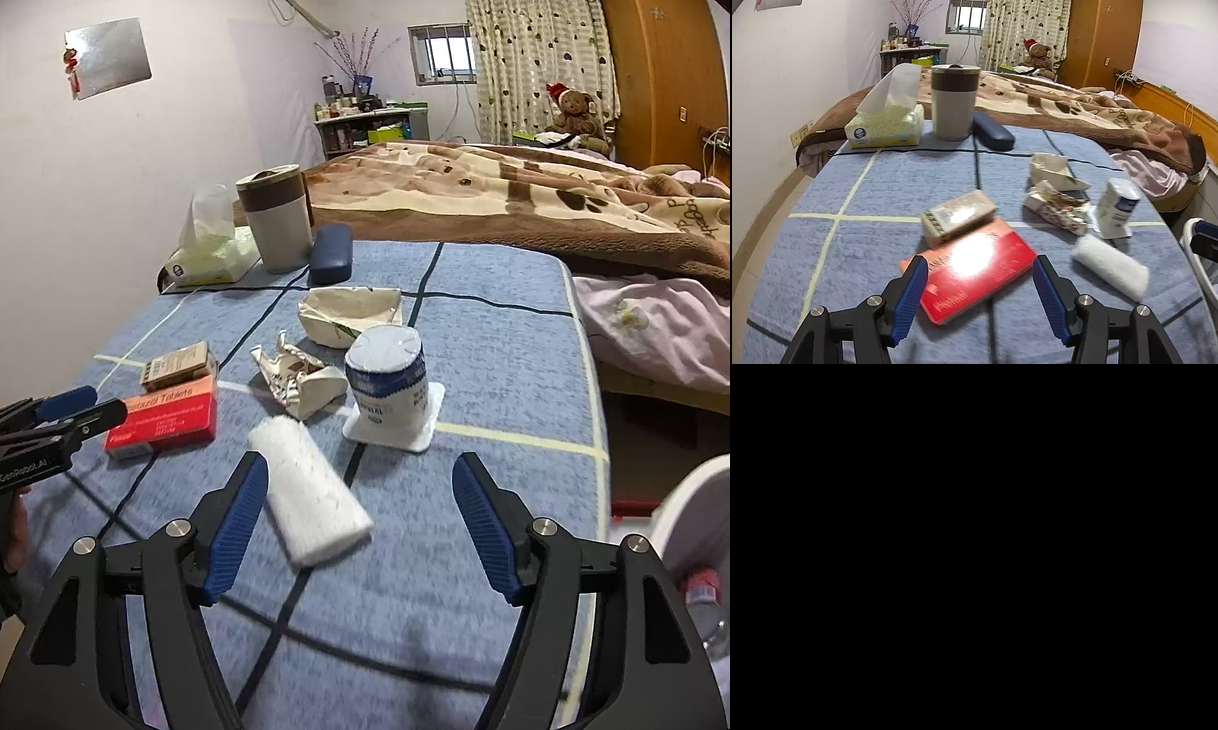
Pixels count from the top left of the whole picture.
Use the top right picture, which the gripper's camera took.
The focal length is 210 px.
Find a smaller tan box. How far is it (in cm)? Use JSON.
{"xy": [959, 217], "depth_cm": 18.9}
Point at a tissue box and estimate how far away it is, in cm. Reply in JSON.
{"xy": [885, 127], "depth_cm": 30.9}
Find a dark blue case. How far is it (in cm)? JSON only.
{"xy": [994, 130], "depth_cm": 36.9}
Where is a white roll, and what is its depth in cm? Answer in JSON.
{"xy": [1110, 267], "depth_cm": 17.7}
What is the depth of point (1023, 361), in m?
0.12
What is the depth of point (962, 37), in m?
1.99
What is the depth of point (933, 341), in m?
0.13
